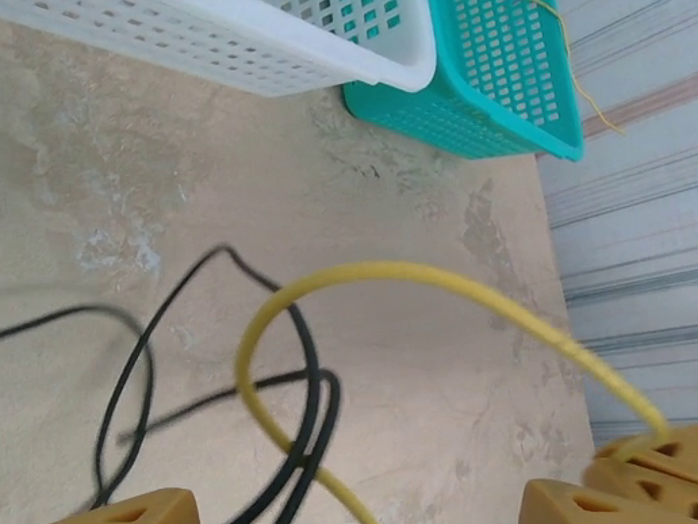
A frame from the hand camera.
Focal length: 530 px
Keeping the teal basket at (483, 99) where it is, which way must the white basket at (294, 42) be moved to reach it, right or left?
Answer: Right
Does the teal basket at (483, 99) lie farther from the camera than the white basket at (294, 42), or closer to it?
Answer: Farther
